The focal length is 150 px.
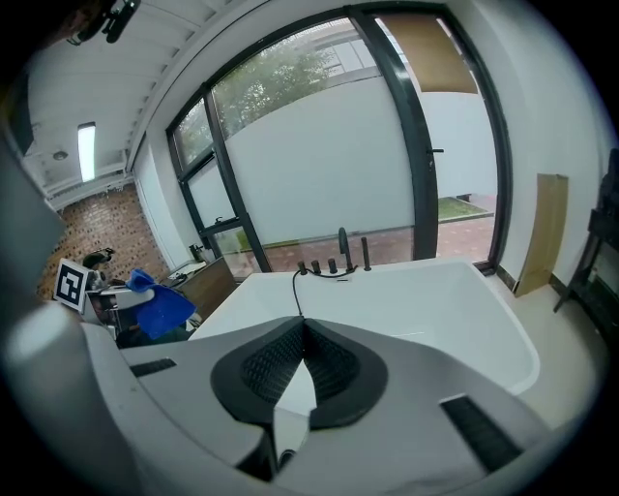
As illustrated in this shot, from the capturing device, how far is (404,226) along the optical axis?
3.507 ft

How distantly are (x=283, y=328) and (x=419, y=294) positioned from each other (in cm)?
92.3

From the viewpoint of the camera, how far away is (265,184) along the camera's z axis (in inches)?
50.09

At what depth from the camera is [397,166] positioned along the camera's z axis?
2.953 ft

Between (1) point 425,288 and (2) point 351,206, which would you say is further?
(2) point 351,206

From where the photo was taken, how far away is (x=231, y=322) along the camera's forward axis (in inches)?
32.23

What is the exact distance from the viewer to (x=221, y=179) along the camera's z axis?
1383 millimetres

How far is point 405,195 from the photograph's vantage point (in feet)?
3.183

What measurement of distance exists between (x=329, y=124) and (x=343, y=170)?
0.371 m

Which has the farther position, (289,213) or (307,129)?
(289,213)

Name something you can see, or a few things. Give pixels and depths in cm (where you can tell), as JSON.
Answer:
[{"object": "tub", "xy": [436, 311], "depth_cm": 65.6}, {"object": "cloth", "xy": [163, 308]}]

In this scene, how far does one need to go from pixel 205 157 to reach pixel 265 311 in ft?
5.458

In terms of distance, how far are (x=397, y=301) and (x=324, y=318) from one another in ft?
1.573

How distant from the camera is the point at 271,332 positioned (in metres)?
0.078

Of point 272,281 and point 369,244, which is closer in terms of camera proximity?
point 272,281

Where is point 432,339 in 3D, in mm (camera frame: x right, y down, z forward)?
(731, 545, 616)

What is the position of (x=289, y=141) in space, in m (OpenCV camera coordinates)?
(-0.154, -0.860, 1.044)

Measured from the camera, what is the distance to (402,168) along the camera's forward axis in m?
0.893
